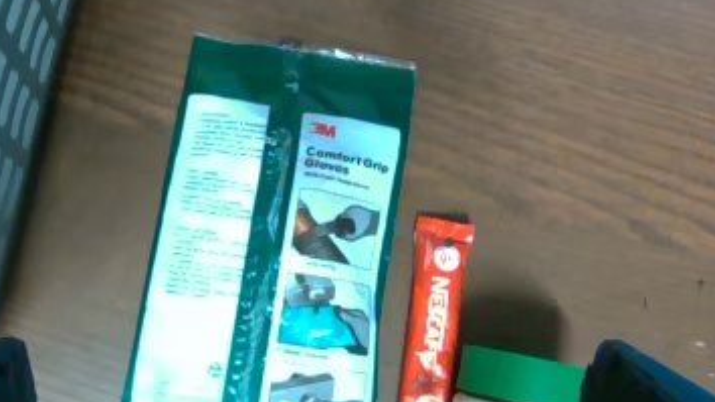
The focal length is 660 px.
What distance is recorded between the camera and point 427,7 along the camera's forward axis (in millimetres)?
421

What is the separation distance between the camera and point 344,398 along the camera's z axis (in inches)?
14.13

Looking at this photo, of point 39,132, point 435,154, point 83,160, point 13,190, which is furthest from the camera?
point 435,154

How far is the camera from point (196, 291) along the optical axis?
359mm

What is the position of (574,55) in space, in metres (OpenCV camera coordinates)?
(0.139, -0.094, 0.429)

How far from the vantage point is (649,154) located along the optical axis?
424 mm

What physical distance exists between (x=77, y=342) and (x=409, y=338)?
0.183 m

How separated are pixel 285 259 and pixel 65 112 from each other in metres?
0.160

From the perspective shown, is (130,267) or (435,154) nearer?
(130,267)

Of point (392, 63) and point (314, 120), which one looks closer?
point (314, 120)

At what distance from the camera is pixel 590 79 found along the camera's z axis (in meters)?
0.428

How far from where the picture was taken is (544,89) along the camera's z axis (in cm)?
42.2

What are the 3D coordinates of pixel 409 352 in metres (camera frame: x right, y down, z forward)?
(0.028, 0.083, 0.375)

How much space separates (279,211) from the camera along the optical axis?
37.0cm

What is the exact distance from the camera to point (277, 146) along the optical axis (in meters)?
0.377

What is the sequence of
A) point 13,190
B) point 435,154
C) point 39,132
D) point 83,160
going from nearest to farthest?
point 13,190, point 39,132, point 83,160, point 435,154

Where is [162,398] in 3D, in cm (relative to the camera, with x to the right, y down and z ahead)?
(-10.3, 10.4, 34.7)

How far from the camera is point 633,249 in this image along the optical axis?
411 mm

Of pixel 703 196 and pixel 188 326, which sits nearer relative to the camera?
pixel 188 326

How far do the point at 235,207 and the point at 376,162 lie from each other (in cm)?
8.6

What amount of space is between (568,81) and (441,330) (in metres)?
0.179

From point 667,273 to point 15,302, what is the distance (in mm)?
379

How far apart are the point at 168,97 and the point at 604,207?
0.273 metres
